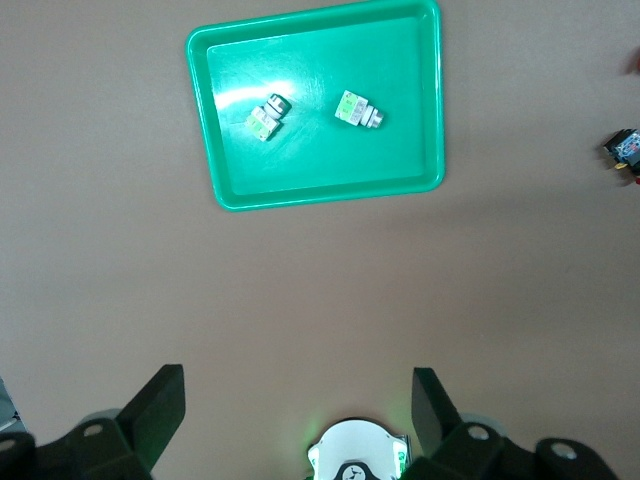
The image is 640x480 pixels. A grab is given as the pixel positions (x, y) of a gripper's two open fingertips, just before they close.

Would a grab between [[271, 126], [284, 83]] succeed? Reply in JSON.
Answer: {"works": false, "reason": "finger_hits_object"}

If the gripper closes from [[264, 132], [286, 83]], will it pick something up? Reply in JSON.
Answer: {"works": false, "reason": "finger_hits_object"}

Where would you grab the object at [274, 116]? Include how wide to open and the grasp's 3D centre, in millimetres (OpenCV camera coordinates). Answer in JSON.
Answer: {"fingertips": [[252, 102], [285, 129]], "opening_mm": 59, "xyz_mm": [-77, -184, 553]}

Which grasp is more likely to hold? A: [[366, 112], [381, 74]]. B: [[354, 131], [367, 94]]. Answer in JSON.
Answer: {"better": "B", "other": "finger_hits_object"}

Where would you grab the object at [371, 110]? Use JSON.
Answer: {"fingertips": [[350, 131], [369, 93]]}

